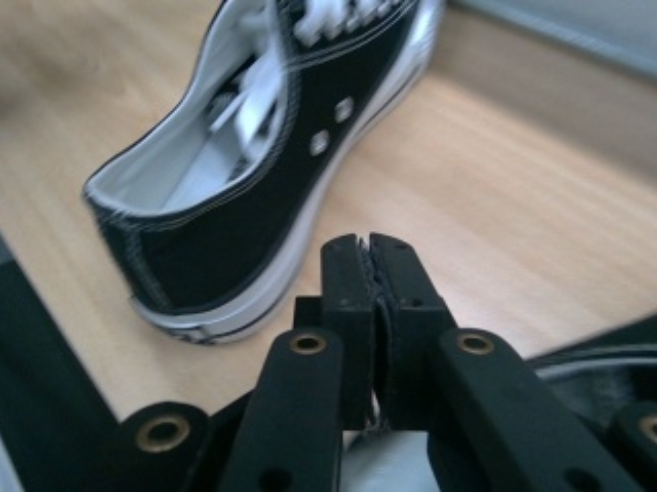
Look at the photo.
The range from the camera to the two-level metal shelf rack @ [631, 39] is twenty-four centimetres.
The spot at pixel [272, 392] and the two-level metal shelf rack @ [631, 39] sit about twenty-eight centimetres from each other.
Relative to the camera, the spot at pixel [368, 333] sits at a depth of eight centimetres.
Of the spot at pixel [366, 345] and the spot at pixel [573, 80], the one nearer the lens is the spot at pixel [366, 345].
The z-distance from the camera to the spot at pixel [536, 429] is five centimetres.
Of the pair the spot at pixel [586, 171] and the spot at pixel [272, 392], the one farther out is the spot at pixel [586, 171].
The estimated depth of the spot at pixel [545, 70] from the camera is twenty-four centimetres.
